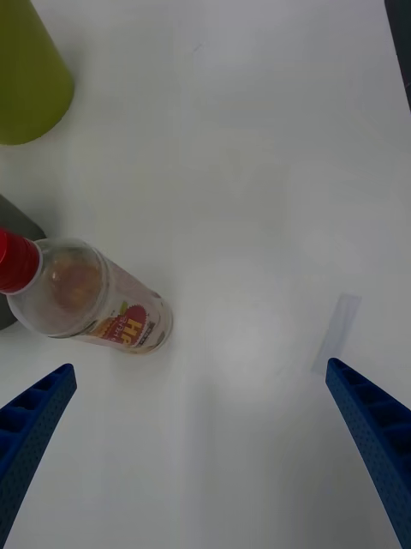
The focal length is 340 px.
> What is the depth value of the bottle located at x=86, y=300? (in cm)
I'd estimate 20.8cm.
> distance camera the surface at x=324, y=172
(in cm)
36.6cm from the camera.
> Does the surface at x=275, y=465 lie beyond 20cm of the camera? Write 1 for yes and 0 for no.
1
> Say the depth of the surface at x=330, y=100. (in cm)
Depth: 39.1cm.
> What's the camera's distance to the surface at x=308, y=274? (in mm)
About 337mm from the camera.
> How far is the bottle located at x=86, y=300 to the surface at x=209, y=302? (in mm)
About 162mm apart.
